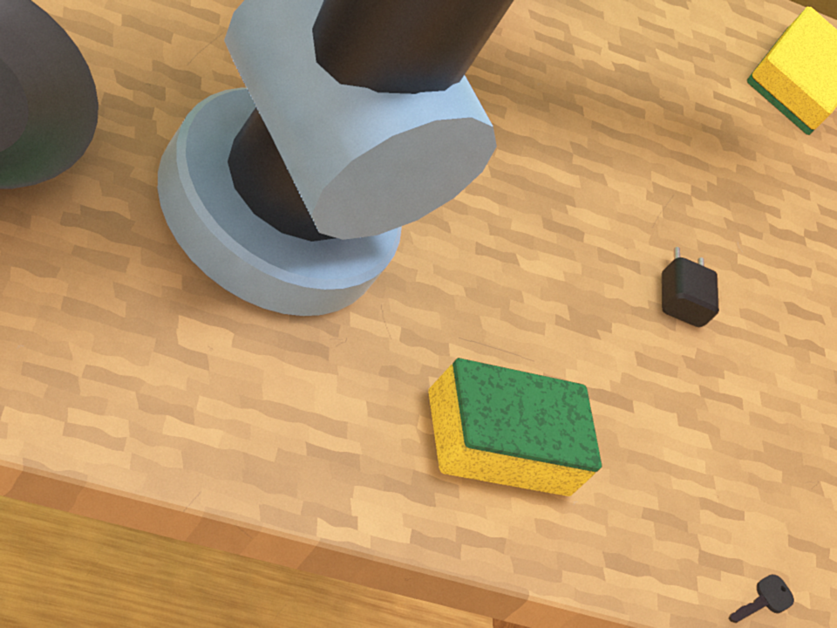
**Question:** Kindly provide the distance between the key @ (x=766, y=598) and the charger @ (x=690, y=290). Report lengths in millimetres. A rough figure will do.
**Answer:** approx. 209 mm

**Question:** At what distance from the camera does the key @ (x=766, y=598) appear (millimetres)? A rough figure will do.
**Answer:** approx. 1190 mm

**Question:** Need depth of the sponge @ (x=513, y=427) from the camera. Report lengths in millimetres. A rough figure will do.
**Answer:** approx. 1121 mm

